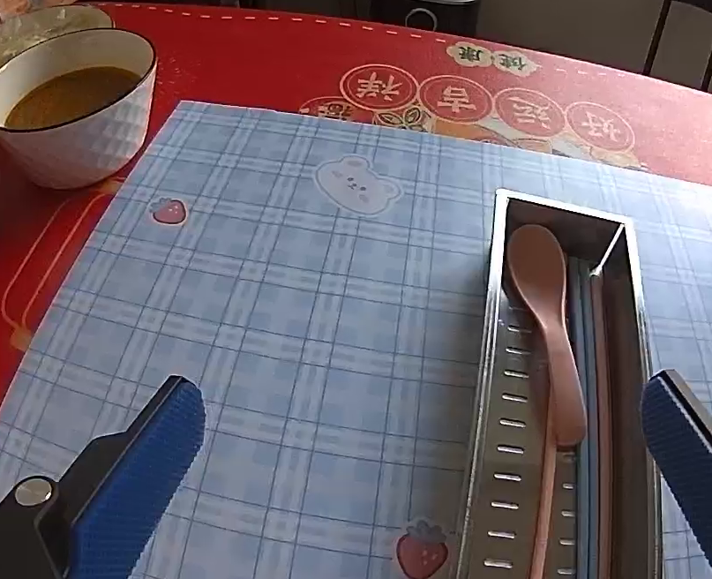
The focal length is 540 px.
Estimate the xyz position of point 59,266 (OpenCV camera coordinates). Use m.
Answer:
(-0.201, -0.009, 0.328)

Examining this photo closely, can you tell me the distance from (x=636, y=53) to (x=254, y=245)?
4.098 feet

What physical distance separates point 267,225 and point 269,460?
163mm

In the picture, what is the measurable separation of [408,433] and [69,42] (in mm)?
408

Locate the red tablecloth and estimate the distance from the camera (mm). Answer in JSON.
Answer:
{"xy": [245, 48], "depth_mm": 515}

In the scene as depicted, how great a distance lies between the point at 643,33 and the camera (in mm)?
1107

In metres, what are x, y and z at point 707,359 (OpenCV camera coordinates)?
(0.230, 0.054, 0.306)

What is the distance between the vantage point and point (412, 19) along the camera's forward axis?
0.995m

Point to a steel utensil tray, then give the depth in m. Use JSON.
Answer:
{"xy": [511, 525], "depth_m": 0.245}

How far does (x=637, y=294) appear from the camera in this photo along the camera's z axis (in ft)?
0.950

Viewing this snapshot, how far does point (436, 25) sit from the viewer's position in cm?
99.8

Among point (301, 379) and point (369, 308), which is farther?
point (369, 308)

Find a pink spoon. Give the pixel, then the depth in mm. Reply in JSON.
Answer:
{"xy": [545, 333], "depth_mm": 296}

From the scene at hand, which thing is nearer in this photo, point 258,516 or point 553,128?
point 258,516

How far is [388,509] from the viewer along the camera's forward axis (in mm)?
250

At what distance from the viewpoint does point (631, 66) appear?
118.2 centimetres

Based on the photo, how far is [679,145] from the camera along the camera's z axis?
46.3cm

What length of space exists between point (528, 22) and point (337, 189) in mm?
1046

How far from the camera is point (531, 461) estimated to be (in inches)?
10.52

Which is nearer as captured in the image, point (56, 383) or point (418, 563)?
point (418, 563)
